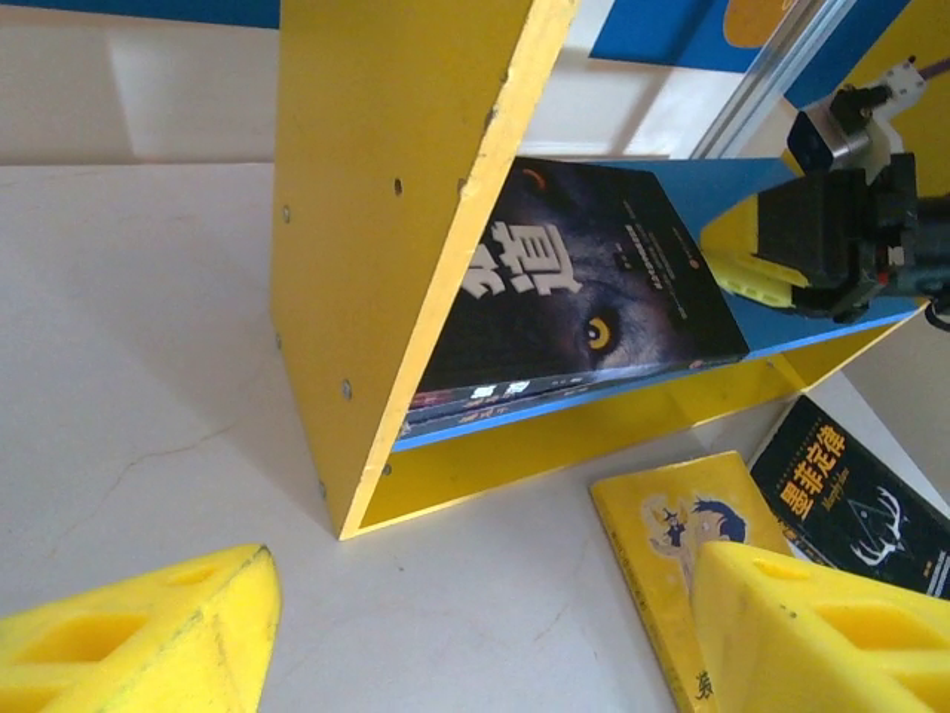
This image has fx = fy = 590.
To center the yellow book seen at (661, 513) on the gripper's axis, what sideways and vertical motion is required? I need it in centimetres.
Right by 14.2 cm; down by 23.8 cm
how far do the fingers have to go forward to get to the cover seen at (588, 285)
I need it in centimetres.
23.9 cm
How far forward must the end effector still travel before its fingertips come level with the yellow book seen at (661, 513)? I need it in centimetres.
29.1 cm
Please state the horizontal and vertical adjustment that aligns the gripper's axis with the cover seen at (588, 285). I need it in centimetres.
Right by 5.9 cm; down by 3.3 cm
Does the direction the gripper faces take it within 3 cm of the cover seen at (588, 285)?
No
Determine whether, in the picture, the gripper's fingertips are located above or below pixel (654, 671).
Above
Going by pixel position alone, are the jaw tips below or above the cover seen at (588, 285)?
Below
